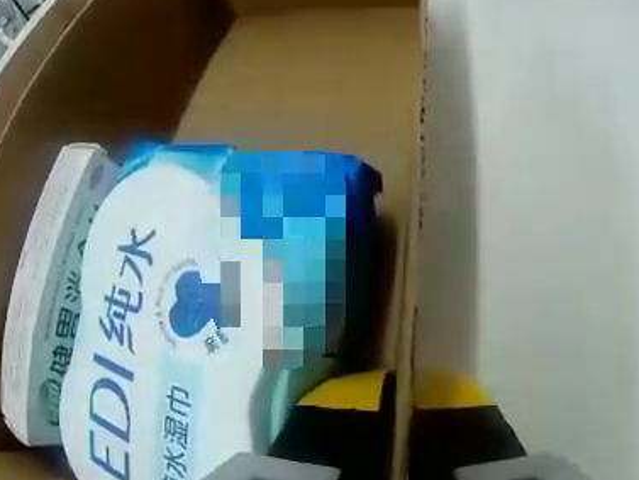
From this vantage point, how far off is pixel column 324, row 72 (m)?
0.177 m

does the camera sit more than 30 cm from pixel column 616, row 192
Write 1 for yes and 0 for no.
0

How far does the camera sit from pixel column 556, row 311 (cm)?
11.6 cm

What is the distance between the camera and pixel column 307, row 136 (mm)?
164 mm

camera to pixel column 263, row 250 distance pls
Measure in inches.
3.4 in

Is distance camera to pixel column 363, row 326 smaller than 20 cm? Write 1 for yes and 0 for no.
1

